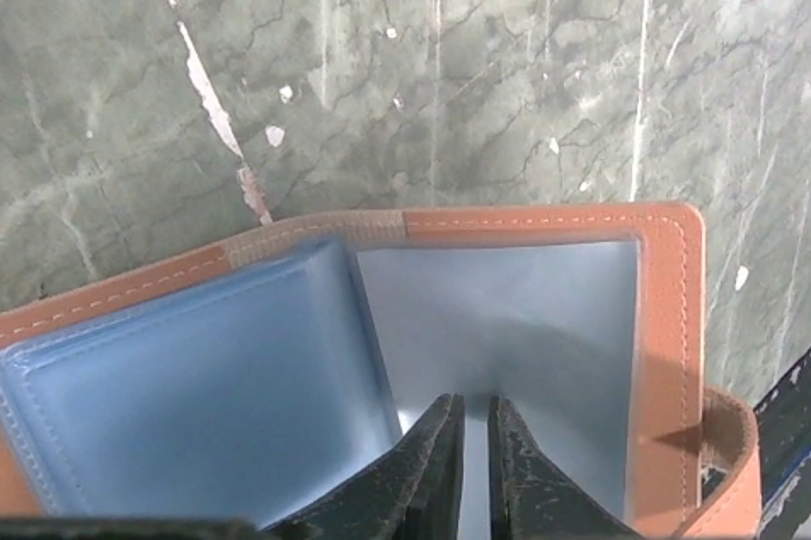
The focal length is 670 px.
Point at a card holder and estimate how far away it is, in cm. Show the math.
Pixel: (229, 396)
Edge pixels: (26, 473), (379, 352)
Apparent size = sqrt((379 - 26)**2 + (473 - 352)**2) = 373 px
Real size ~ 7.1 cm
Depth = focal length * real size / apparent size = 670 * 7.1 / 373 = 12.8 cm
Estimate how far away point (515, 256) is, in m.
0.135
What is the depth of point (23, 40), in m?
0.106
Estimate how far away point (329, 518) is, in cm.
8.1
